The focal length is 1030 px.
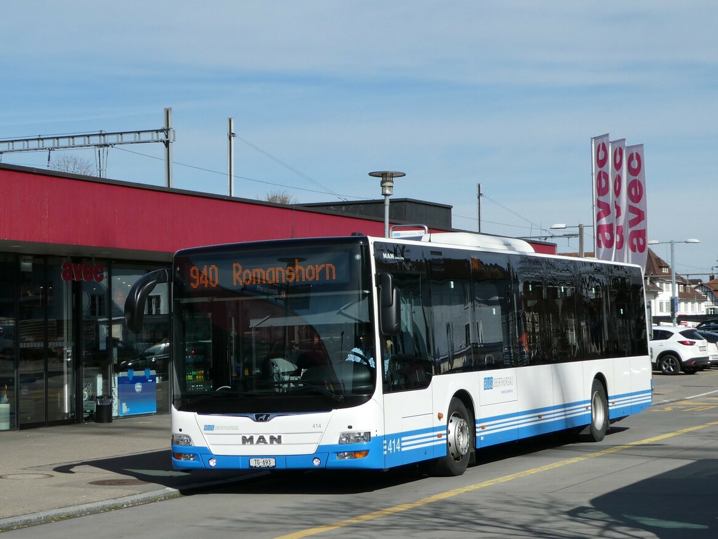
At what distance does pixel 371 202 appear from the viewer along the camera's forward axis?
3584cm

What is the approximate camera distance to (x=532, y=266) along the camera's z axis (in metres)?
14.9

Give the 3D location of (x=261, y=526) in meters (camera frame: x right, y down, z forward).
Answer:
(-0.88, 2.31, 9.22)

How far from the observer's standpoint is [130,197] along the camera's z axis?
62.1 feet

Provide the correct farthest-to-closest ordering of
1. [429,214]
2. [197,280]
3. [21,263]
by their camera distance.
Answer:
[429,214] > [21,263] > [197,280]

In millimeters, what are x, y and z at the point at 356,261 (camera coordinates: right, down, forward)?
(-30, -83, 10984)

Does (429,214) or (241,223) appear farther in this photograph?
(429,214)

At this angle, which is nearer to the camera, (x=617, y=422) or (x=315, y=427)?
(x=315, y=427)

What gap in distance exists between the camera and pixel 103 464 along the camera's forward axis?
14.2m

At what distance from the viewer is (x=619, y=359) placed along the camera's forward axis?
17573 mm

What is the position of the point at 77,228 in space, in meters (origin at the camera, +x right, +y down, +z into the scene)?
(-4.91, -0.72, 17.88)

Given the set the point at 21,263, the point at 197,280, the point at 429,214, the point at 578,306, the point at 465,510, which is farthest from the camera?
the point at 429,214

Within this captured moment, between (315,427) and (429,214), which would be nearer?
(315,427)

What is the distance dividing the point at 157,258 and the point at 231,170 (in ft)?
85.8

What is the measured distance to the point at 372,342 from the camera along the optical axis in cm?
1080

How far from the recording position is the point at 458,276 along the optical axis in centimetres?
1292

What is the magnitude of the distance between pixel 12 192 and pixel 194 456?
7404 millimetres

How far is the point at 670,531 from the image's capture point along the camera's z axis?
27.4 feet

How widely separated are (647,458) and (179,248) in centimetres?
1010

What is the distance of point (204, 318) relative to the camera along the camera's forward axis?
11.6m

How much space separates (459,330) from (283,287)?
8.68 ft

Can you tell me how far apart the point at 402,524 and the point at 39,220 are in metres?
10.5

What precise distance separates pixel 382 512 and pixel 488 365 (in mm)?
3867
